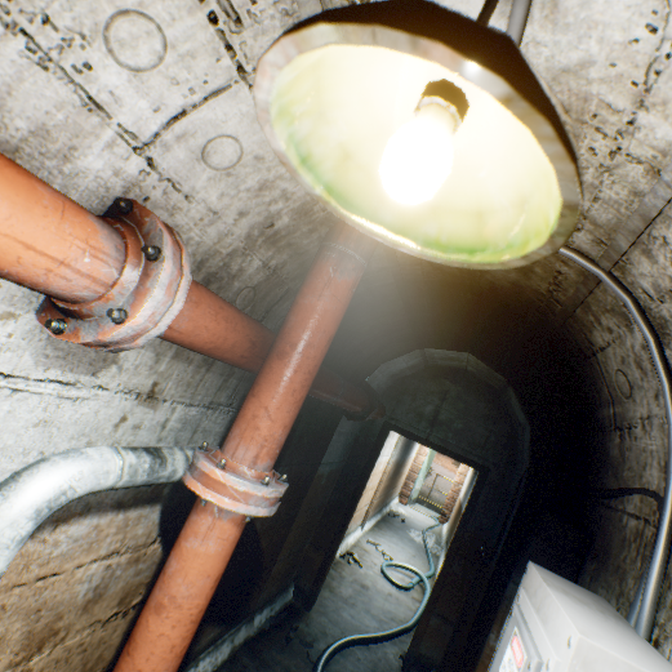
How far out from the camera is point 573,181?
1.48 feet

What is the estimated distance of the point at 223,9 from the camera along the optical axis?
36.2 inches

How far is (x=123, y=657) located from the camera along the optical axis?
1.49 m

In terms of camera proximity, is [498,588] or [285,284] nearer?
[285,284]

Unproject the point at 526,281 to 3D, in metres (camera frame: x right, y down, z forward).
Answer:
(0.88, -0.24, 1.84)

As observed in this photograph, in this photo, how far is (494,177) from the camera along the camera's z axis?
2.24 feet

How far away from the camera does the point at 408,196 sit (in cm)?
61

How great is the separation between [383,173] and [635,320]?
41.3 inches

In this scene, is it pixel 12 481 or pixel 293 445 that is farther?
pixel 293 445

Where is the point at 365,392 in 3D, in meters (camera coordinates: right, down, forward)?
(0.28, 0.52, 3.73)

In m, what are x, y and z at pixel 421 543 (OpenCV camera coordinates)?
(1.93, 4.68, 8.97)

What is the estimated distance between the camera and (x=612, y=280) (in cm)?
126

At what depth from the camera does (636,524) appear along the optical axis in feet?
4.20

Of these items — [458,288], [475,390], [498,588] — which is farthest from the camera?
[475,390]

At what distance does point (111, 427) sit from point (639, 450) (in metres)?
1.83

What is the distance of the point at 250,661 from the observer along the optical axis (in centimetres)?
328

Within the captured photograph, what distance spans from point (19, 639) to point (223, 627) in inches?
82.3

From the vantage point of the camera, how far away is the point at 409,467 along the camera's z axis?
42.2ft

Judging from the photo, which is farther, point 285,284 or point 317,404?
point 317,404

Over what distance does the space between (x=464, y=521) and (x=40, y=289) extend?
4303mm

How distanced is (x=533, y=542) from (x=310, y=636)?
8.45 feet

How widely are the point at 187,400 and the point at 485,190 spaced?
57.5 inches

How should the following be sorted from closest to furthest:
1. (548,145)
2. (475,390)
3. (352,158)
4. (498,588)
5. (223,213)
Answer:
(548,145), (352,158), (223,213), (498,588), (475,390)
